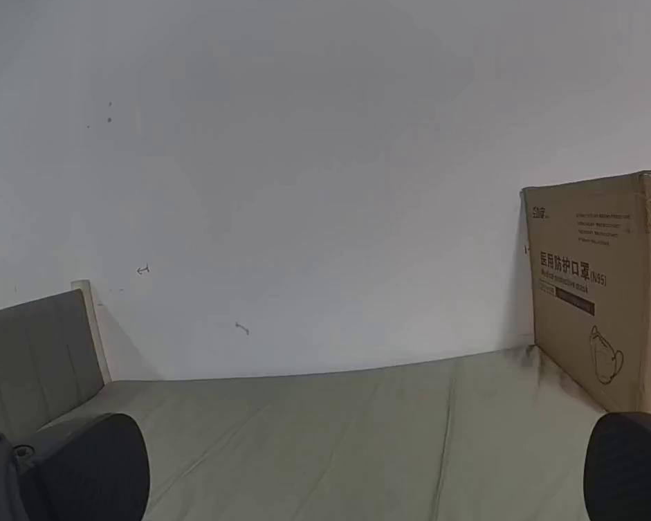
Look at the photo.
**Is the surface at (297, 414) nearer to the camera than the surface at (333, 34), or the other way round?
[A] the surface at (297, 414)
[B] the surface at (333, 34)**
A

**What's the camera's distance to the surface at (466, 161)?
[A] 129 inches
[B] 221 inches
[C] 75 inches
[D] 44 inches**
D

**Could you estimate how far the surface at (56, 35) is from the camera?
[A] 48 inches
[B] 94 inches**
A

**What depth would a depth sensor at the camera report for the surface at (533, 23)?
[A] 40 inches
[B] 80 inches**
A

